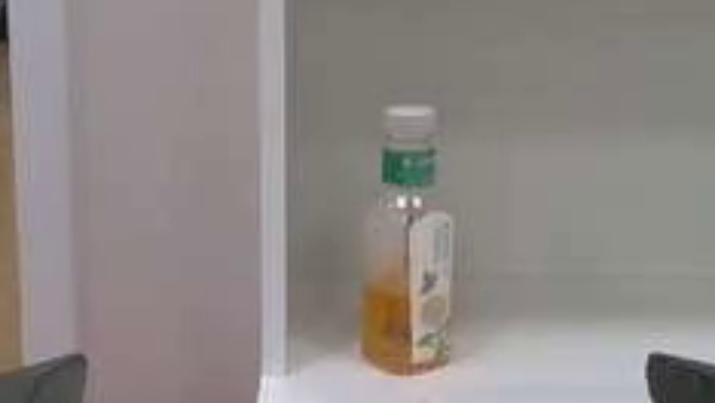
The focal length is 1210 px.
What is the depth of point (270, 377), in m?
0.921
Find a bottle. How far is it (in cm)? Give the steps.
Location: (407, 236)
Edge pixels: (405, 374), (413, 105)
Apparent size = √((413 − 405)² + (374 − 105)²) = 269 px
True size ≈ 20.6 cm
Depth = focal length × true size / apparent size = 1210 × 20.6 / 269 = 92.7 cm
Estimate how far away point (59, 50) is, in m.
1.119
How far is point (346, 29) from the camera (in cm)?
111.3
